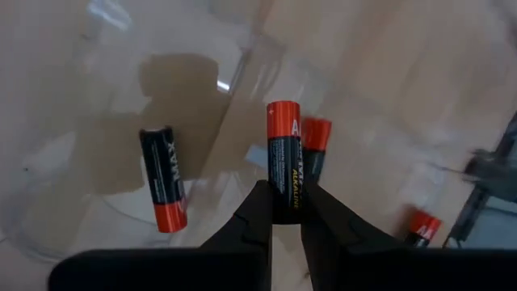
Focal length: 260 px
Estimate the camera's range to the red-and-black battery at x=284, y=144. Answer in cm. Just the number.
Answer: 9.6
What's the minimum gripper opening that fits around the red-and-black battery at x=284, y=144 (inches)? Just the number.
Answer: 0.5
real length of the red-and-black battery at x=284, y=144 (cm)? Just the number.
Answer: 4.5
